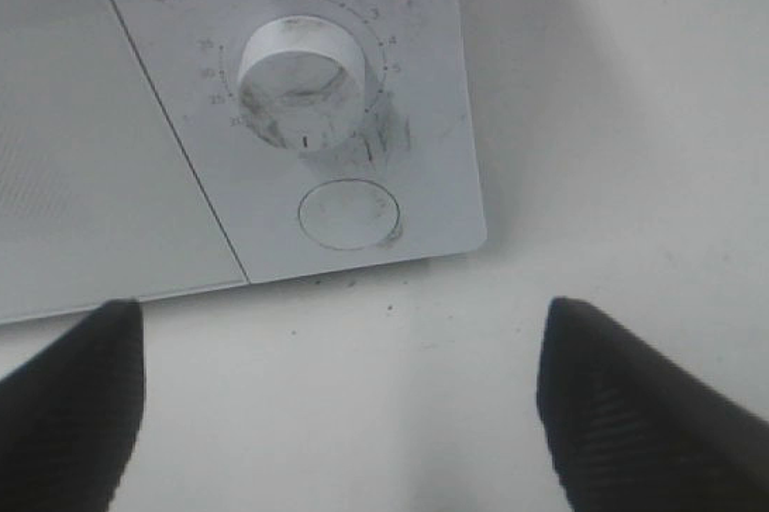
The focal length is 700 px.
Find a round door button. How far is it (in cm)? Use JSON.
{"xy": [344, 214], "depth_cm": 24.6}
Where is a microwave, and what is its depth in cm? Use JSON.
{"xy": [178, 71], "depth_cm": 20.8}
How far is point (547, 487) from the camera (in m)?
0.208
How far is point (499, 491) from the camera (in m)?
0.210
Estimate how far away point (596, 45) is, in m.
0.364
